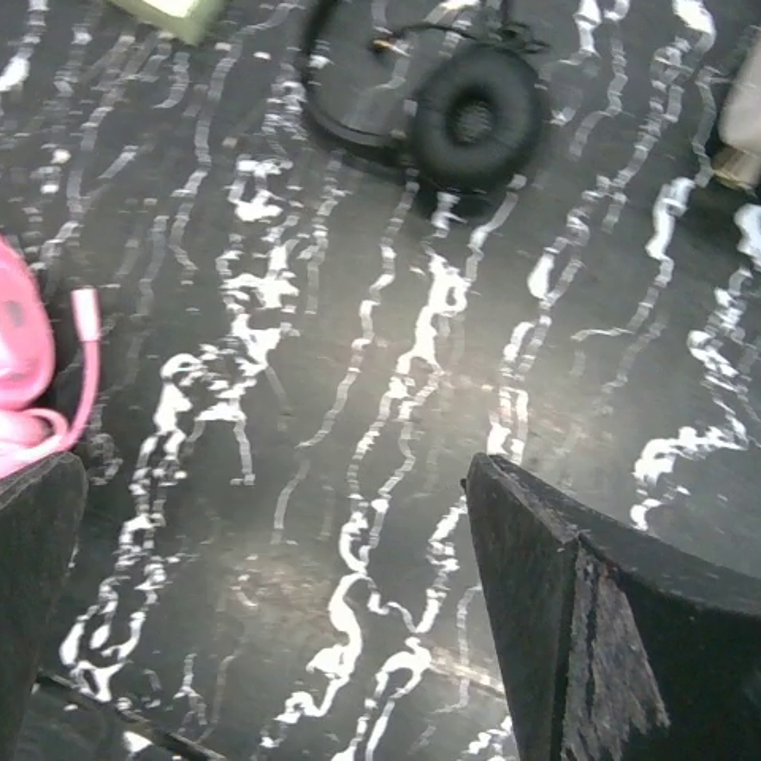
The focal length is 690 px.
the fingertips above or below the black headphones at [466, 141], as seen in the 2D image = below
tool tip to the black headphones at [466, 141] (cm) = 28
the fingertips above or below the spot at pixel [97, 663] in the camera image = above
